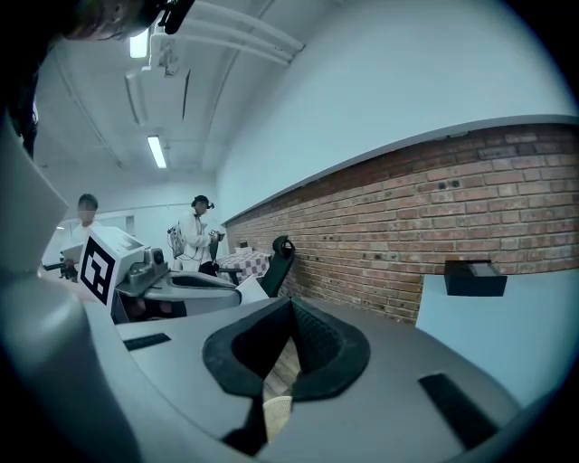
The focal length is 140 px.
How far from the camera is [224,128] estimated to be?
218.0 cm

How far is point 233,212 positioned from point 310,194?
1.892m

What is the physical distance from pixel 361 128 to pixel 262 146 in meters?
1.153

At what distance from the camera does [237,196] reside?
2254 mm

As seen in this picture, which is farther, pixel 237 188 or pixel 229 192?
pixel 229 192

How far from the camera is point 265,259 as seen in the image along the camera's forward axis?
1.730m

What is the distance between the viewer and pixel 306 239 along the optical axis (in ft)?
4.067

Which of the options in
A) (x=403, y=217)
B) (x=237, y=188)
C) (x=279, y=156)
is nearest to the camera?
(x=403, y=217)

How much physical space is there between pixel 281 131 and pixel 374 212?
1067 millimetres

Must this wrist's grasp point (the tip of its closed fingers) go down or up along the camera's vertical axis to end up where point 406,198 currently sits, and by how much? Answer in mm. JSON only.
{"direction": "up", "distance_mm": 225}

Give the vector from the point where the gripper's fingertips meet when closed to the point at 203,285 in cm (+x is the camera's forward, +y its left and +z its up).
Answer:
(6.0, 11.6, -2.4)

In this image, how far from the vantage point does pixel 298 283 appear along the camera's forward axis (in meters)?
1.400

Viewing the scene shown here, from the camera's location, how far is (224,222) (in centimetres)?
344.6

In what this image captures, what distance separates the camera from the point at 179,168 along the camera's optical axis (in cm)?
319.9

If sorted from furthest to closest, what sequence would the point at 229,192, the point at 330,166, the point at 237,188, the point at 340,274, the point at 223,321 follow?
1. the point at 229,192
2. the point at 237,188
3. the point at 340,274
4. the point at 330,166
5. the point at 223,321

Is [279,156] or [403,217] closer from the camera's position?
[403,217]

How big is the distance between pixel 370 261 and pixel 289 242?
675mm

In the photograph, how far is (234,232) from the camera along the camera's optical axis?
10.246 ft

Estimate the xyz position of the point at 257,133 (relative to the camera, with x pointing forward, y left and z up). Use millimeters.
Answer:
(1474, 413, 1227)

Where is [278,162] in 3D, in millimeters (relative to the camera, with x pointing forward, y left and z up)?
(1207, 115, 651)

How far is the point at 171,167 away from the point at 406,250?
509.2cm

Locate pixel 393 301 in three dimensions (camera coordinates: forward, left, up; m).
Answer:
(0.672, -0.638, -0.440)

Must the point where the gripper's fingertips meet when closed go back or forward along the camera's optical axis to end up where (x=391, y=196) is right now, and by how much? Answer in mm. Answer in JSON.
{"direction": "forward", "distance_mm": 542}

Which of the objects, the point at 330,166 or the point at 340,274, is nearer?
the point at 330,166

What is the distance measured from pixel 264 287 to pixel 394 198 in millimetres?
1211

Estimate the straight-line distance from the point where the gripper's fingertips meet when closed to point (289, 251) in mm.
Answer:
1006

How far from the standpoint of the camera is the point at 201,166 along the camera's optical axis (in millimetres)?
3435
